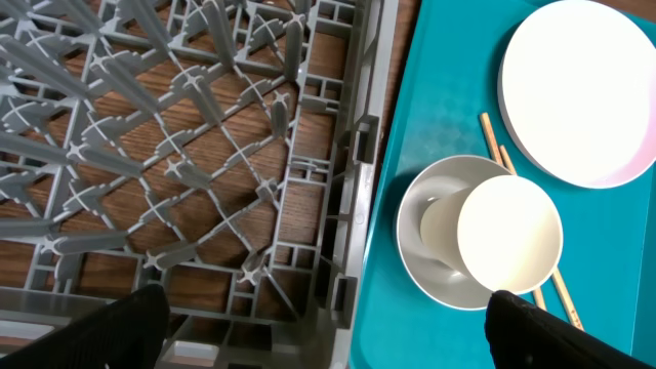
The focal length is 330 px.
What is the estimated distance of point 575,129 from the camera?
32.9cm

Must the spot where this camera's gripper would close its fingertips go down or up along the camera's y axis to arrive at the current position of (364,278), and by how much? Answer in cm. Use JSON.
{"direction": "down", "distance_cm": 4.6}

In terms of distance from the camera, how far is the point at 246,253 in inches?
10.79

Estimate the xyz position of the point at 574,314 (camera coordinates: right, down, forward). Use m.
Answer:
(0.229, 0.120, 0.307)

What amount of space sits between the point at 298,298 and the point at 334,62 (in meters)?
0.210

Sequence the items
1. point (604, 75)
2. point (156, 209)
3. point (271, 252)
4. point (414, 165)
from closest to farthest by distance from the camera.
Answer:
point (156, 209) < point (271, 252) < point (414, 165) < point (604, 75)

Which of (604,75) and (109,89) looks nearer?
(109,89)

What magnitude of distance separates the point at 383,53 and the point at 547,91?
8.72 inches

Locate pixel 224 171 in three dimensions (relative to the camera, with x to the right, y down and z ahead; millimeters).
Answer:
(-87, -12, 277)

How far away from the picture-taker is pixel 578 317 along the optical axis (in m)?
0.311

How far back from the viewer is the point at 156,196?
26.3 cm

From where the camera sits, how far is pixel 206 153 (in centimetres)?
28.2

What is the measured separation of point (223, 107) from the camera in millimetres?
286

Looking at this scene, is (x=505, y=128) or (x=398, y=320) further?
(x=505, y=128)

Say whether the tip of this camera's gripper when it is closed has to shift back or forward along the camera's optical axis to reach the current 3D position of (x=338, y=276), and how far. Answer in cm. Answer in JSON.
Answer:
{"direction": "forward", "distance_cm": 11.3}

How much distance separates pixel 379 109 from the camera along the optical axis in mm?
201

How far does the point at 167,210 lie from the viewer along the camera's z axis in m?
0.263

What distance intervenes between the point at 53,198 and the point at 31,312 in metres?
0.081

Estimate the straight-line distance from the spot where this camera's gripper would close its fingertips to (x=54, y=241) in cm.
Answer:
16.5

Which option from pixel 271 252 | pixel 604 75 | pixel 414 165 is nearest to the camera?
pixel 271 252

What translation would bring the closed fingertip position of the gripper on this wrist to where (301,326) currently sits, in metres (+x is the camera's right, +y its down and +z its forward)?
(-0.020, 0.075, 0.162)

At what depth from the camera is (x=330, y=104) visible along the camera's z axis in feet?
0.932

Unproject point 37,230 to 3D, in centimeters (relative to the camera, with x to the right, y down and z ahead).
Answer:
(-20.4, 3.1, 23.1)

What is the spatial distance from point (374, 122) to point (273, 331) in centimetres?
16.7

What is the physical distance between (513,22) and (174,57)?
0.326 meters

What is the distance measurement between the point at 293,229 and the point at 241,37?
0.560ft
